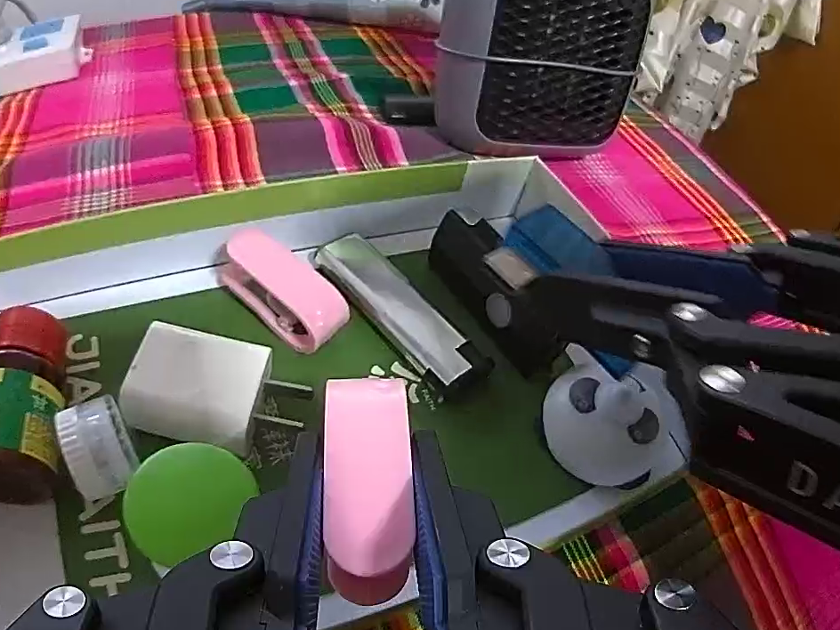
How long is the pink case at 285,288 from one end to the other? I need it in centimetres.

4.9 centimetres

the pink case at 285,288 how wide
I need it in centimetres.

2.6 centimetres

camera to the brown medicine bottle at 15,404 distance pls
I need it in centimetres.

12.7 centimetres

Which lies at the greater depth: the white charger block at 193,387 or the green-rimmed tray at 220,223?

the green-rimmed tray

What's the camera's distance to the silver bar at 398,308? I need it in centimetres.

19.3 centimetres

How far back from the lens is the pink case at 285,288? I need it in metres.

0.176 metres

